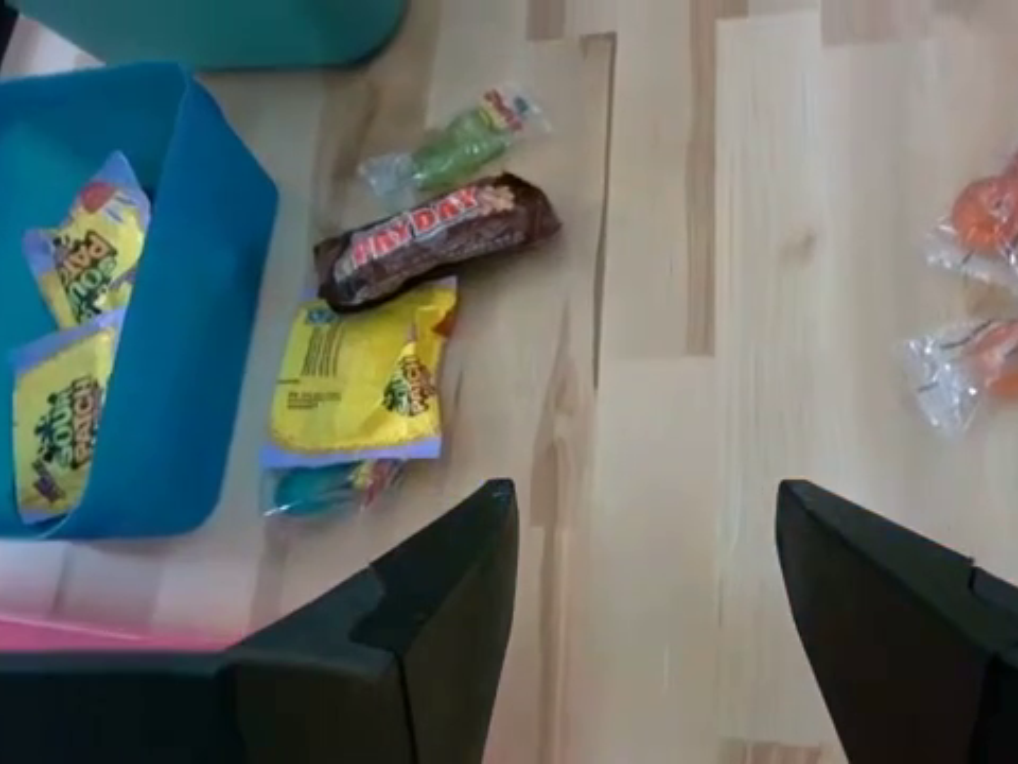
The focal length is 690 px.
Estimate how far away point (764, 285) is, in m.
0.257
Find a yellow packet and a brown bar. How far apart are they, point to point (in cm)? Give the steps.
Yellow packet: at (359, 378), depth ~ 26.7 cm
Brown bar: at (433, 230), depth ~ 26.7 cm
Offset in the image plane ~ 6.5 cm
Depth offset = 26.7 - 26.7 = 0.0 cm
Total distance = sqrt(offset in the image plane**2 + depth offset**2) = sqrt(6.5**2 + 0.0**2) = 6.5 cm
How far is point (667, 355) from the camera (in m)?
0.257
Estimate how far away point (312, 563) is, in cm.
26.3
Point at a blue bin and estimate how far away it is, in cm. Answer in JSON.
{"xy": [200, 255], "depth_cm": 26.5}
